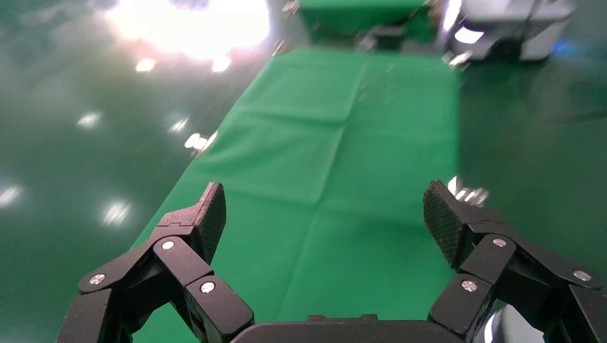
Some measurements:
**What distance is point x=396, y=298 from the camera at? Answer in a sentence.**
The distance between the camera and point x=396, y=298 comes out to 19.7 inches.

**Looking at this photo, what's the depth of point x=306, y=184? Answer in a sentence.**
Point x=306, y=184 has a depth from the camera of 26.3 inches.

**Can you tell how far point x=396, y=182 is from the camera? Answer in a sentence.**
In camera coordinates, point x=396, y=182 has a depth of 26.0 inches.

